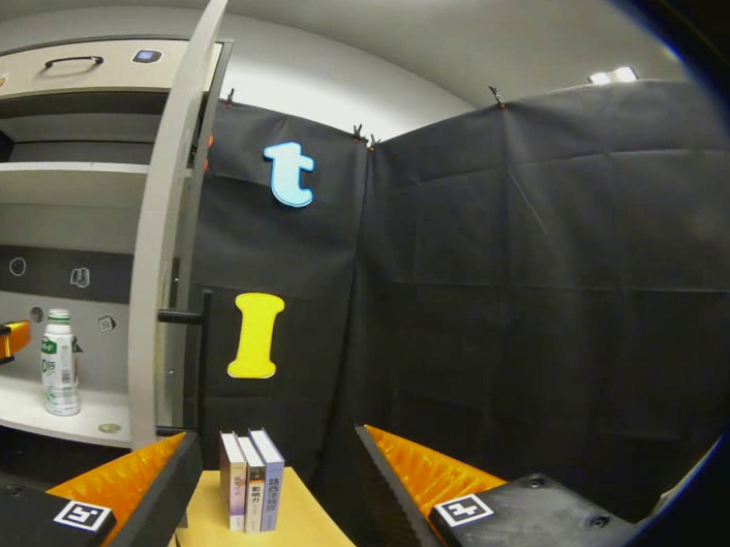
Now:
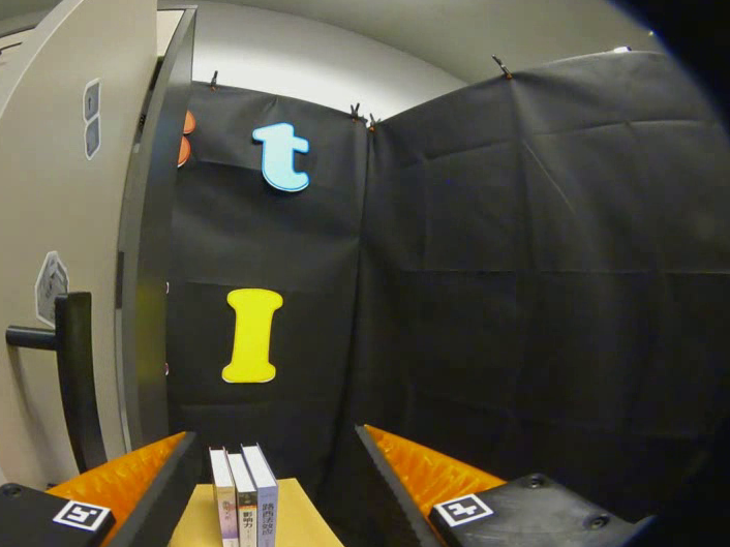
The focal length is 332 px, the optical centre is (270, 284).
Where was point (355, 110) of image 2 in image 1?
[357, 130]
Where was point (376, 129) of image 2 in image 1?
[376, 149]
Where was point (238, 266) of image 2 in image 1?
[246, 272]
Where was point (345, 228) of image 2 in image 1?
[343, 241]
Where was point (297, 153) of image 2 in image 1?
[303, 171]
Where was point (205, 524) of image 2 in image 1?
[213, 505]
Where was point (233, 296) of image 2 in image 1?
[240, 299]
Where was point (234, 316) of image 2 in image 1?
[240, 317]
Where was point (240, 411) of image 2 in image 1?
[241, 404]
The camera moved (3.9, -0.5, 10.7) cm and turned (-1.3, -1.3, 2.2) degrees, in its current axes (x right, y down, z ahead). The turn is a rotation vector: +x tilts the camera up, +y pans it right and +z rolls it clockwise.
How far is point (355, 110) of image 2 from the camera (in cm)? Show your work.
Same point in image 1: (357, 130)
Lens distortion: too large to triangulate
Depth ≈ 122.1 cm
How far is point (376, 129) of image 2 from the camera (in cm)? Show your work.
Same point in image 1: (376, 149)
Lens distortion: too large to triangulate
Depth ≈ 116.5 cm
